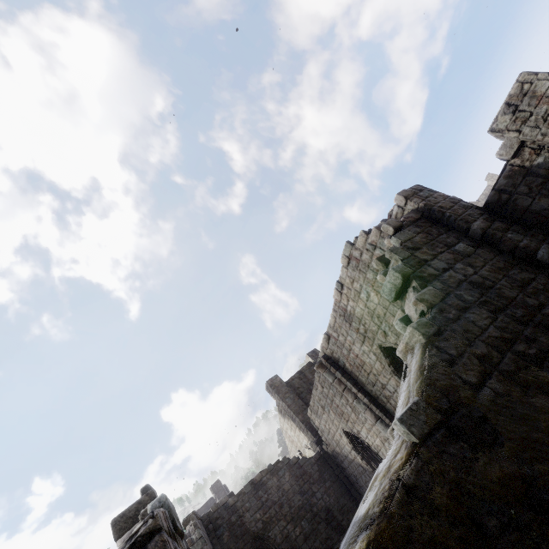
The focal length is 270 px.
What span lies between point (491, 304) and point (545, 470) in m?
2.93

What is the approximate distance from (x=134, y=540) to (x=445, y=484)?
3.14 m

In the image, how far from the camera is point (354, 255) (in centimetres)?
1086

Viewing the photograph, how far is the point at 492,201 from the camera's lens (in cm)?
754

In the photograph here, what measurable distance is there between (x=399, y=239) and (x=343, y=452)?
55.4 feet

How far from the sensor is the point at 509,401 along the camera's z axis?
149 inches

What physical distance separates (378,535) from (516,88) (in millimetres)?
9222

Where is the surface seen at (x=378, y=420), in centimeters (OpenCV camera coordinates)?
(493, 692, 1298)

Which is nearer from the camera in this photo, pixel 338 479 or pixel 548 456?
pixel 548 456

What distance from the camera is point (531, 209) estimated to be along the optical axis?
7.00 m

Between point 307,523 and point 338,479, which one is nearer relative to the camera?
point 307,523

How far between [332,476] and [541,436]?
20.3 m

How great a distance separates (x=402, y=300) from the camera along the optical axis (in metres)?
6.21

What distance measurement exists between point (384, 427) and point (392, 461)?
11.1 m

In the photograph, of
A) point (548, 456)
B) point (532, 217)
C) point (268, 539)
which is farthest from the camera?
point (268, 539)

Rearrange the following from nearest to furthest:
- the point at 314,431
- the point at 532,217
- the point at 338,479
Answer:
1. the point at 532,217
2. the point at 338,479
3. the point at 314,431

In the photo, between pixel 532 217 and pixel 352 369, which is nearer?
pixel 532 217

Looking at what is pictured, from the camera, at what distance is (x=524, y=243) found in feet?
21.1

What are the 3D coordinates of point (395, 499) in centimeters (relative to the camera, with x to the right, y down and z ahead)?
(129, 240, 293)

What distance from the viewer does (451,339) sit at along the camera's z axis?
4.63 meters

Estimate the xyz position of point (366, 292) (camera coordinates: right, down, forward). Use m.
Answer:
(3.73, 0.71, 11.09)

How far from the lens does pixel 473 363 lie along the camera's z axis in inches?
168

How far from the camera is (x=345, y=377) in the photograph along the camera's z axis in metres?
14.1
